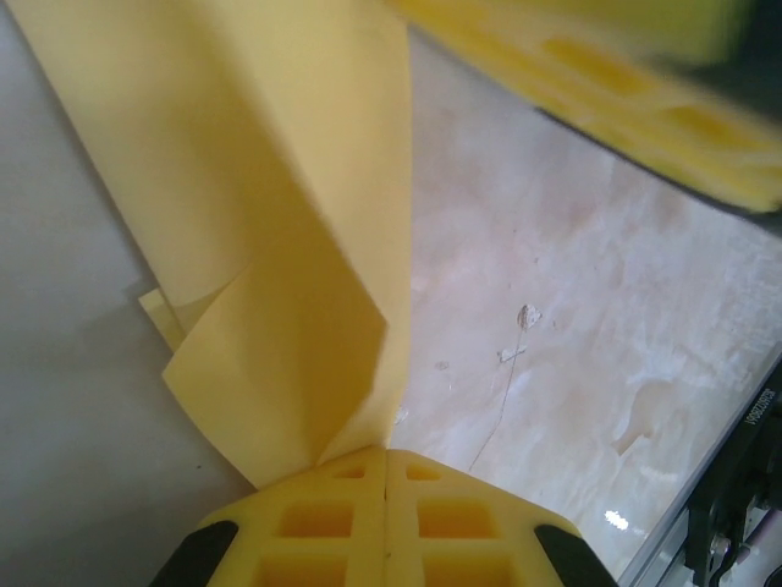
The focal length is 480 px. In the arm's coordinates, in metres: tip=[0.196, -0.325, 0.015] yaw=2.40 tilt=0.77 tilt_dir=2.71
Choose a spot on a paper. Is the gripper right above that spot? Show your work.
Paper: at (242, 125)
Spot straight below the gripper: (376, 466)
Gap right in the image ≈ -0.025 m
Gap up in the image ≈ 0.063 m
Image right, in the arm's axes = (cos(yaw), sin(yaw)) = (cos(2.40), sin(2.40)) = (-0.737, 0.675)
Image up, in the arm's axes = (-sin(yaw), cos(yaw)) = (-0.675, -0.737)
Move = gap right × image right + gap up × image up = -0.025 × (-0.737, 0.675) + 0.063 × (-0.675, -0.737) = (-0.024, -0.063) m
Target = tip + move = (0.196, -0.325) + (-0.024, -0.063) = (0.172, -0.388) m
Length of the move = √((-0.024)² + (-0.063)²) = 0.067 m
Lined up (within 0.02 m)? 0.067 ≥ 0.02, so no
